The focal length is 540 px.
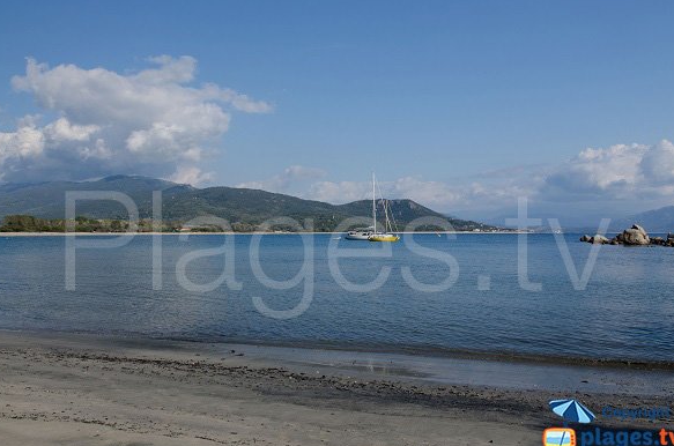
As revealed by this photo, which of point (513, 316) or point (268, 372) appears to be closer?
point (268, 372)

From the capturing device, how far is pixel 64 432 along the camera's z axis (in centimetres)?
1116

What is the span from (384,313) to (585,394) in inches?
727

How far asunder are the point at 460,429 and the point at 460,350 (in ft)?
38.5

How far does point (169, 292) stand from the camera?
45.0 meters

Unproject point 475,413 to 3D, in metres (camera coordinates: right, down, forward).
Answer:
(3.77, 5.18, 14.67)

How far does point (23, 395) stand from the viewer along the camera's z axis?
585 inches

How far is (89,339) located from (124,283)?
27245mm

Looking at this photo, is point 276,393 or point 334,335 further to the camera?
point 334,335

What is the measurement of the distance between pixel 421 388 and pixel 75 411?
10120mm

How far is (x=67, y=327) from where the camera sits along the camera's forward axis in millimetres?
29466

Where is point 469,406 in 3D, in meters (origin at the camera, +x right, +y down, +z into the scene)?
(3.80, 5.25, 15.42)

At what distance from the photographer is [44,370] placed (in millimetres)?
18557

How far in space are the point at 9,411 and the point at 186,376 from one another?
6093mm

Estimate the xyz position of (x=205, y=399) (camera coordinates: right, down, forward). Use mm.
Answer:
(-3728, 4991, 15210)

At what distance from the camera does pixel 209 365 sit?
20.3 meters

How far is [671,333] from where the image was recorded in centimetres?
2877

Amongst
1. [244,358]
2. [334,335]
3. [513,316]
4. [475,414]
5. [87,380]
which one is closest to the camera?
[475,414]

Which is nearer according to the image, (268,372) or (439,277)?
(268,372)

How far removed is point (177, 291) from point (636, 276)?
52519 mm

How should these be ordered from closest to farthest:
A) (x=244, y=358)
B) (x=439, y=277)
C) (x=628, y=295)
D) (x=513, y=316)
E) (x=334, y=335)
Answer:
(x=244, y=358) → (x=334, y=335) → (x=513, y=316) → (x=628, y=295) → (x=439, y=277)

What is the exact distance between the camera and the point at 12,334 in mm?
27037

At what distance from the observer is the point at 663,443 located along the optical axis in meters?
12.4
